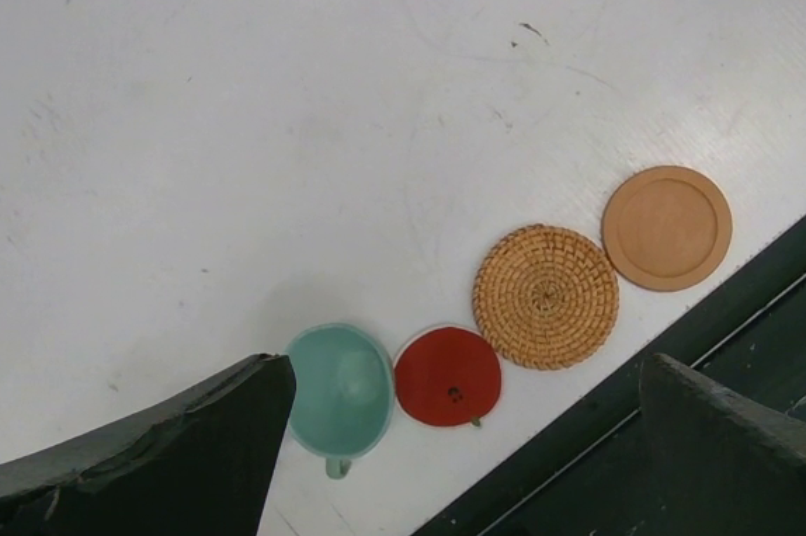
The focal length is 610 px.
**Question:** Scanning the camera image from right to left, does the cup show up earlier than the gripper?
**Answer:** no

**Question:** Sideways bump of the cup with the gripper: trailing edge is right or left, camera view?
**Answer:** right

